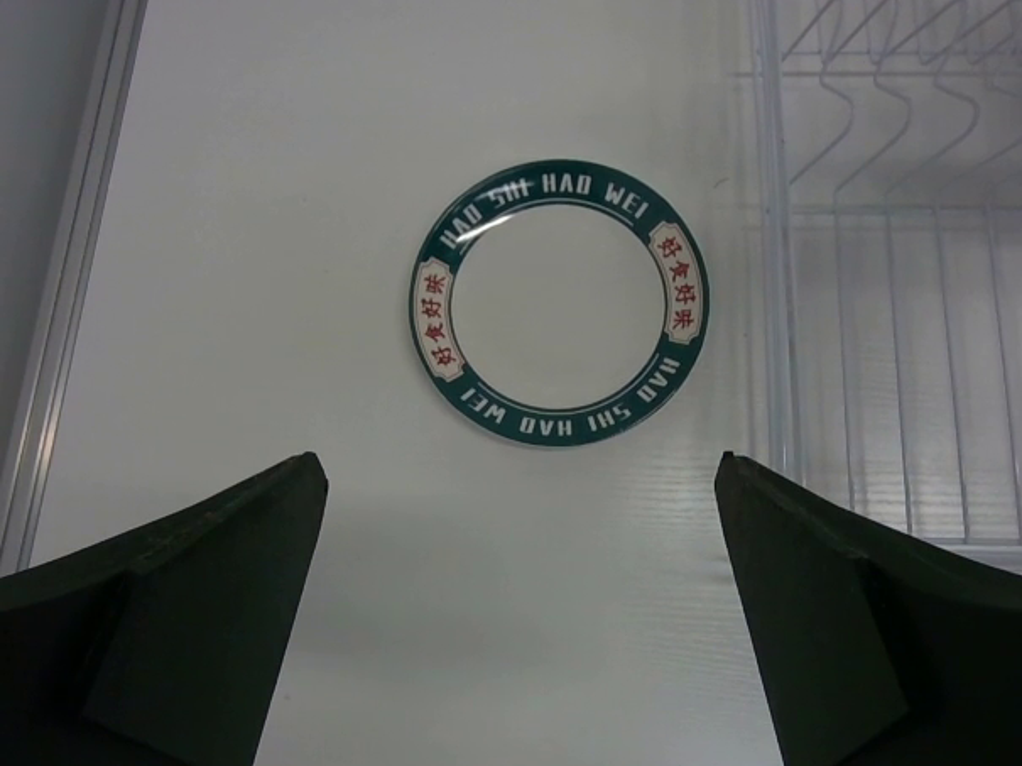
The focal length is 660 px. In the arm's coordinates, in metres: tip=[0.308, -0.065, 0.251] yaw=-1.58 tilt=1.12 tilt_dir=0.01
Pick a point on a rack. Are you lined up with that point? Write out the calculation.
Rack: at (918, 102)
Going straight down, the gripper lands at: (545, 522)
Gap right in the picture ≈ 0.247 m
Gap up in the picture ≈ 0.267 m
Picture right, in the arm's axes = (cos(yaw), sin(yaw)) = (cos(-1.58), sin(-1.58)) = (-0.009, -1.000)
Picture up, in the arm's axes = (-sin(yaw), cos(yaw)) = (1.000, -0.009)
Move = gap right × picture right + gap up × picture up = 0.247 × (-0.009, -1.000) + 0.267 × (1.000, -0.009) = (0.265, -0.249) m
Goal = tip + move = (0.308, -0.065) + (0.265, -0.249) = (0.573, -0.314) m
Distance to move = √(0.265² + (-0.249)²) = 0.364 m
Lined up (within 0.02 m)? 0.364 ≥ 0.02, so no
